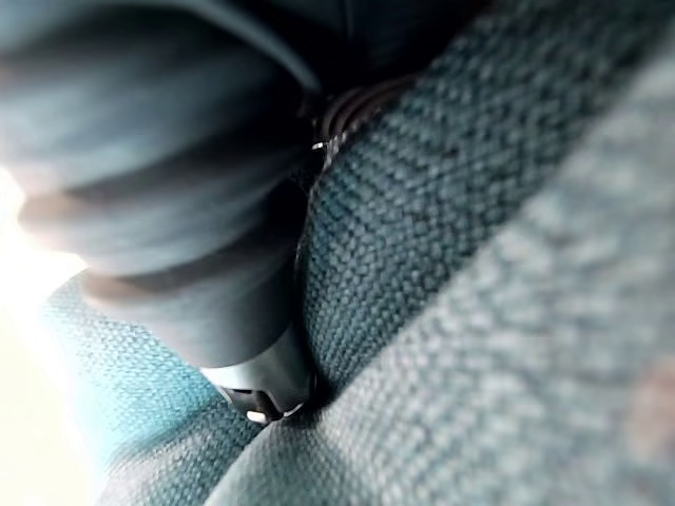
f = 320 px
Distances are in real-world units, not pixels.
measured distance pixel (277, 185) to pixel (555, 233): 1.9 inches
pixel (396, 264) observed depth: 2.4 inches
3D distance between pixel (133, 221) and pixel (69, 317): 1.7 inches
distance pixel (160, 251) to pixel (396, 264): 1.7 inches
